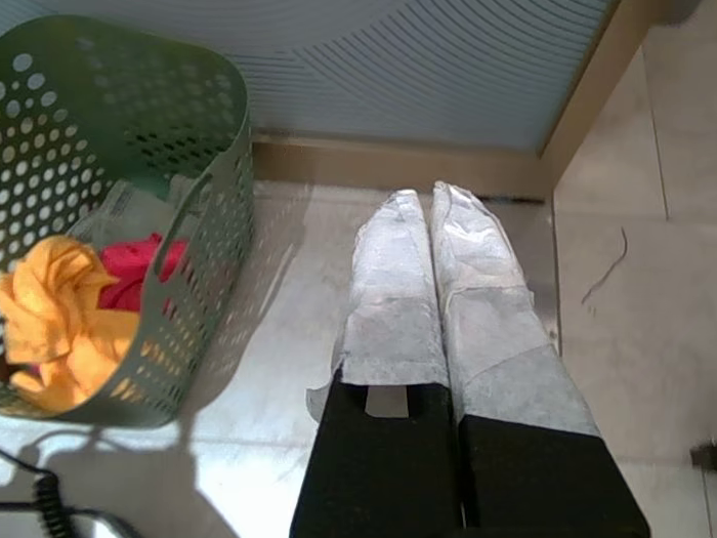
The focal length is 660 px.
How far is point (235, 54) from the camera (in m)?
0.738
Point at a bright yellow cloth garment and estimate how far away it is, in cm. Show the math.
Pixel: (67, 337)
Endpoints: (12, 363), (114, 276)
Span in the image = sqrt((114 - 12)^2 + (363 - 276)^2) = 134 px
True span ≈ 14.6 cm
Distance from the camera = focal length * true span / span in the image = 660 * 14.6 / 134 = 71.9 cm
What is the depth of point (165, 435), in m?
0.827
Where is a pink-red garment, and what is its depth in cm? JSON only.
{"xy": [126, 257], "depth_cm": 79.3}
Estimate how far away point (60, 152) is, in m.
0.816
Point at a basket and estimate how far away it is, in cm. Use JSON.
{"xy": [94, 104], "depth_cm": 81.2}
